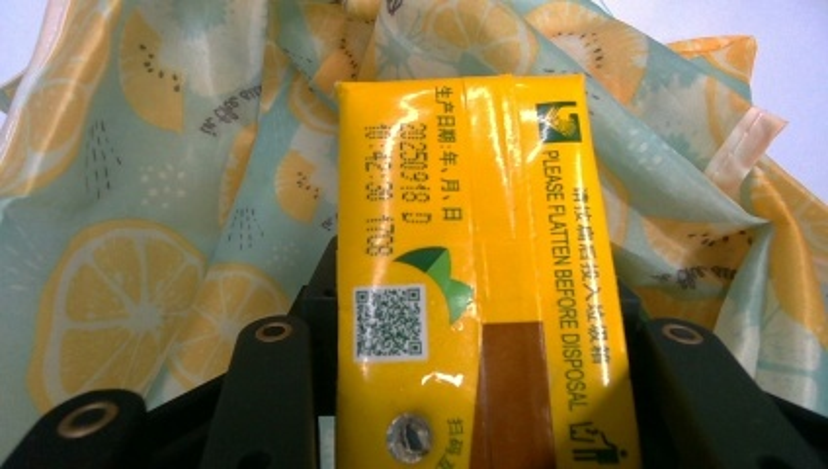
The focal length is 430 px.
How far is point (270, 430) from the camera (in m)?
0.05
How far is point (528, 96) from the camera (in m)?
0.08
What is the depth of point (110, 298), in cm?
9.3
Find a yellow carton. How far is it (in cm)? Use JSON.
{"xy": [485, 372], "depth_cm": 6.7}
